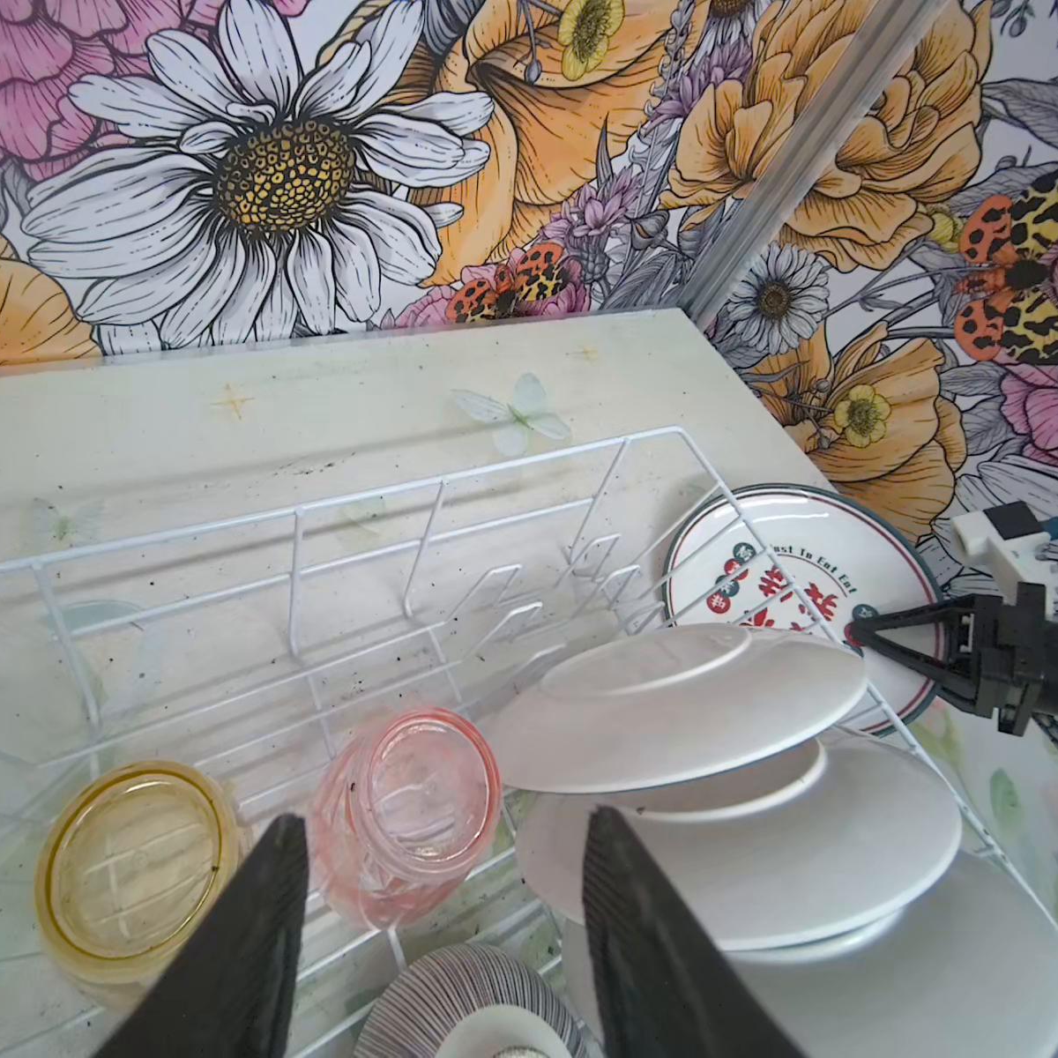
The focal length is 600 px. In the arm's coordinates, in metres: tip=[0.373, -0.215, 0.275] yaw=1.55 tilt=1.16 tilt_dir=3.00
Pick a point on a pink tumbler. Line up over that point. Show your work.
Pink tumbler: at (409, 791)
Going straight down, the gripper lands at: (295, 966)
Offset right in the image ≈ 0.027 m
Offset up in the image ≈ 0.048 m
Image right, in the arm's axes = (cos(yaw), sin(yaw)) = (cos(1.55), sin(1.55)) = (0.021, 1.000)
Image up, in the arm's axes = (-sin(yaw), cos(yaw)) = (-1.000, 0.021)
Move = offset right * image right + offset up * image up = 0.027 * (0.021, 1.000) + 0.048 * (-1.000, 0.021) = (-0.047, 0.028) m
New position = tip + move = (0.373, -0.215) + (-0.047, 0.028) = (0.326, -0.187) m
Distance to move = sqrt((-0.047)^2 + 0.028^2) = 0.055 m
Already lined up (within 0.02 m)? 0.055 >= 0.02, so no
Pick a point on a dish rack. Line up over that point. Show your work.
Dish rack: at (215, 644)
Going straight down, the gripper lands at: (295, 966)
Offset right in the image ≈ -0.071 m
Offset up in the image ≈ 0.148 m
Image right, in the arm's axes = (cos(yaw), sin(yaw)) = (cos(1.55), sin(1.55)) = (0.021, 1.000)
Image up, in the arm's axes = (-sin(yaw), cos(yaw)) = (-1.000, 0.021)
Move = offset right * image right + offset up * image up = -0.071 * (0.021, 1.000) + 0.148 * (-1.000, 0.021) = (-0.149, -0.068) m
New position = tip + move = (0.373, -0.215) + (-0.149, -0.068) = (0.224, -0.283) m
Distance to move = sqrt((-0.149)^2 + (-0.068)^2) = 0.164 m
Already lined up (within 0.02 m)? 0.164 >= 0.02, so no
